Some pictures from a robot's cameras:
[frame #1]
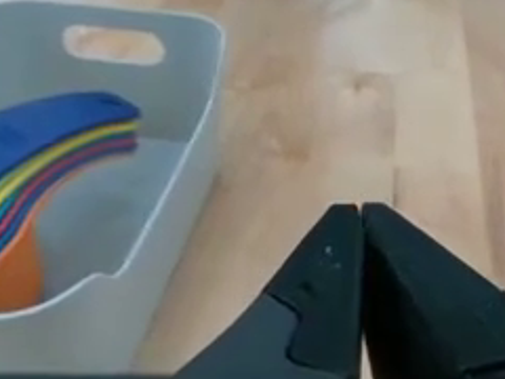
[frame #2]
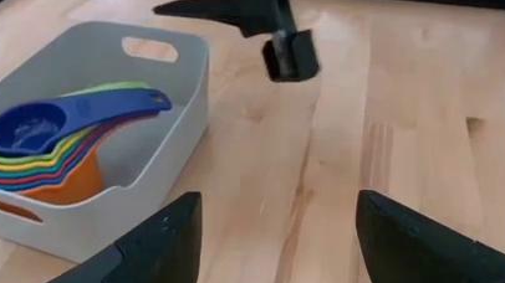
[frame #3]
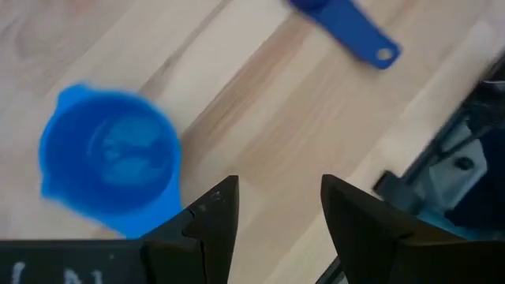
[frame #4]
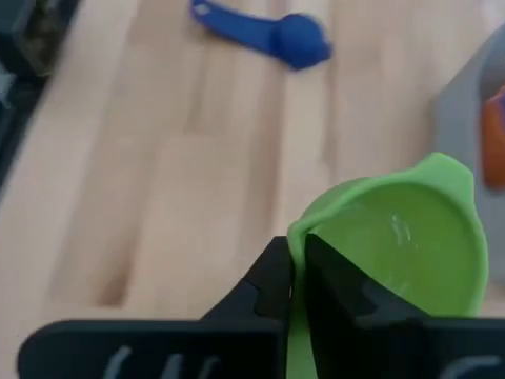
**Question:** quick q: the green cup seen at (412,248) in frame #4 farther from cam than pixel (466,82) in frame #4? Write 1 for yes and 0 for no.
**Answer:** 0

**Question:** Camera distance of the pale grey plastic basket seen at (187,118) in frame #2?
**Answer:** Somewhere near 31.4 cm.

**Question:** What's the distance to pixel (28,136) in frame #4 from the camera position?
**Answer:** Roughly 23.9 cm from the viewpoint.

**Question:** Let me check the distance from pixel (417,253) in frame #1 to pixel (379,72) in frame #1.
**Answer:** roughly 37.5 cm

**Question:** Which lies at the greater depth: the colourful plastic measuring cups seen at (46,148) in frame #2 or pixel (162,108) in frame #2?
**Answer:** Pixel (162,108) in frame #2, it's more distant.

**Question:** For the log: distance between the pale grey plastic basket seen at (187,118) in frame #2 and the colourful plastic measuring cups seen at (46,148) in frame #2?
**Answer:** About 10.3 cm, straight-line.

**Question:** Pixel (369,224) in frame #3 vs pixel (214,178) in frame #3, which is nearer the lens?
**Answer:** Pixel (369,224) in frame #3 is the nearer one.

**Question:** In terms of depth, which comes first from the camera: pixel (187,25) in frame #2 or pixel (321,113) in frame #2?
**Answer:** I'd say pixel (321,113) in frame #2.

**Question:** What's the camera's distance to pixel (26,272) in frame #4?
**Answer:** Close to 20.8 cm.

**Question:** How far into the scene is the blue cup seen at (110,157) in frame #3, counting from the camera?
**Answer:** The depth is 19.6 cm.

